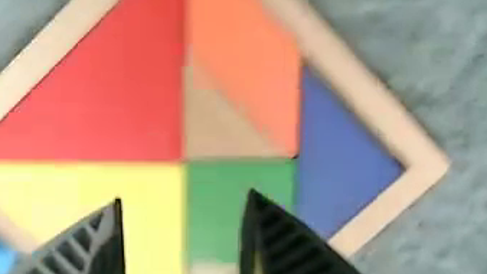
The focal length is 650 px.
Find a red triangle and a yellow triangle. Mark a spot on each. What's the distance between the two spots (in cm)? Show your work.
Red triangle: pixel (108, 105), depth ≈ 19.5 cm
Yellow triangle: pixel (43, 196), depth ≈ 20.3 cm
Difference across the image ≈ 3.5 cm
Depth difference = 20.3 − 19.5 = 0.8 cm
Straight-line distance = √(difference across the image² + depth difference²) = √(3.5² + 0.8²) = 3.6 cm
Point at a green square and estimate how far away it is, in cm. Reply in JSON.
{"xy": [219, 185], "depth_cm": 20.4}
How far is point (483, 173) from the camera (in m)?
0.213
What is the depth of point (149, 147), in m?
0.199
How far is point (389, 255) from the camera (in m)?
0.220
